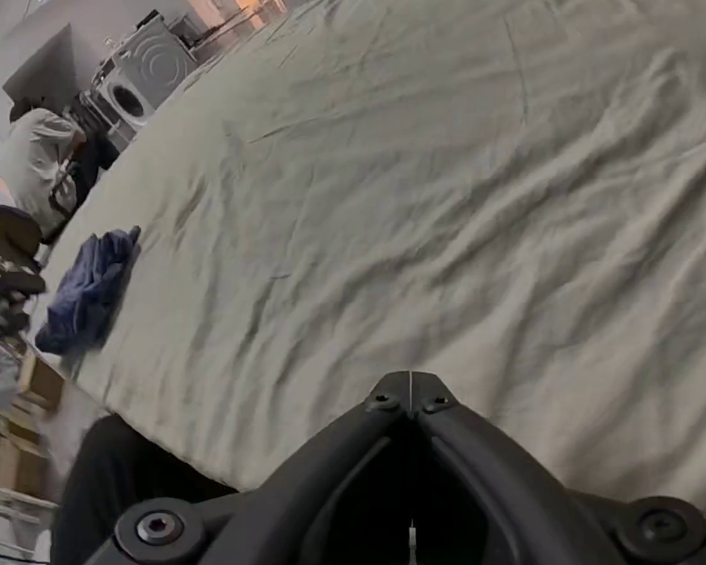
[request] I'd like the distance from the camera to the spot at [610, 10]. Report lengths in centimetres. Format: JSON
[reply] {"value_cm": 24.6}
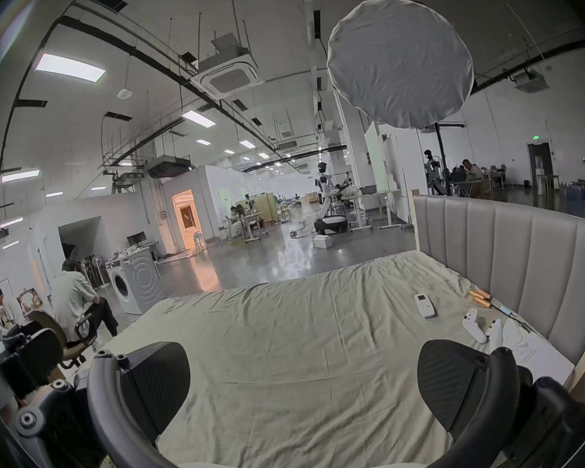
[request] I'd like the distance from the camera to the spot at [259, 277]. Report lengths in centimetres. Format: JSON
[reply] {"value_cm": 288.7}
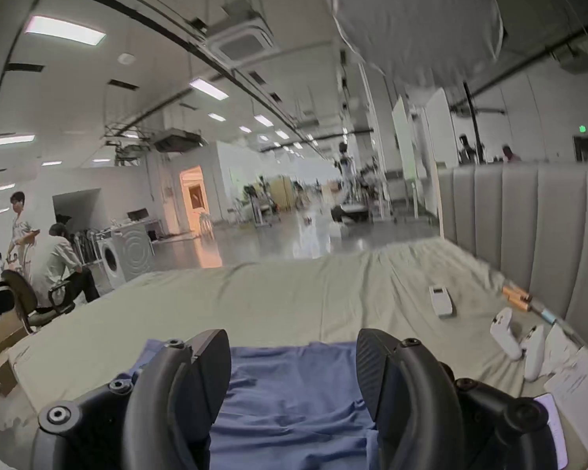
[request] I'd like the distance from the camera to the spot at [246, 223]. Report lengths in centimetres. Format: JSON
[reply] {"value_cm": 692.0}
